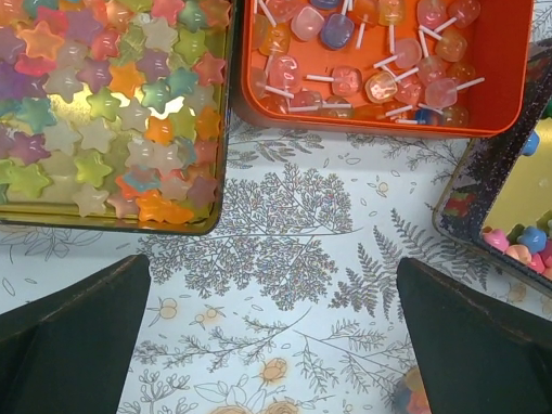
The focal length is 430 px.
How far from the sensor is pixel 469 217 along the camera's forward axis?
29.7cm

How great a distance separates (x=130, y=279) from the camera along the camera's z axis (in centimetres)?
13.2

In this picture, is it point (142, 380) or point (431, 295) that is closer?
point (431, 295)

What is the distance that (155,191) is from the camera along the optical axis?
0.893ft

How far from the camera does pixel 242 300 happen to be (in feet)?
1.01

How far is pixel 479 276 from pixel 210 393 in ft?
0.78

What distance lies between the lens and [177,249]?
0.29 meters

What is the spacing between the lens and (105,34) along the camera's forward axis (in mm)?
257

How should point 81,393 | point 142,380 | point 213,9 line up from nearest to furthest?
point 81,393
point 213,9
point 142,380

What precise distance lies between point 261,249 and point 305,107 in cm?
10.4

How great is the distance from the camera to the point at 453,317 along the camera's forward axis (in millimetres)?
103

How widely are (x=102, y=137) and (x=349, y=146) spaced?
0.17 metres

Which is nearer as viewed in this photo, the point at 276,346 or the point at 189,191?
the point at 189,191

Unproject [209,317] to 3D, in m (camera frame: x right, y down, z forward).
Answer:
(-0.047, 0.079, 0.304)

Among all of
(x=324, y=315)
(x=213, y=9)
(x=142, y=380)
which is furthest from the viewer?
(x=324, y=315)

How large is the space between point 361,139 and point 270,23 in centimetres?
10.3

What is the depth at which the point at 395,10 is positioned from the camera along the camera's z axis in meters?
0.30

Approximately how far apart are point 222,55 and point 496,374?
0.816 feet

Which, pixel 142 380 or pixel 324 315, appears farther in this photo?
pixel 324 315

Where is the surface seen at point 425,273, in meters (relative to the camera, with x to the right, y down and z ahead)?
(0.044, 0.020, 0.124)

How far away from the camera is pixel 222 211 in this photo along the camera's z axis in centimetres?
29.7

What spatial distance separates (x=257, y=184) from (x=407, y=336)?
176 mm

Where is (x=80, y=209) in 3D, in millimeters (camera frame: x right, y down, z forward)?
(-123, 2, 268)
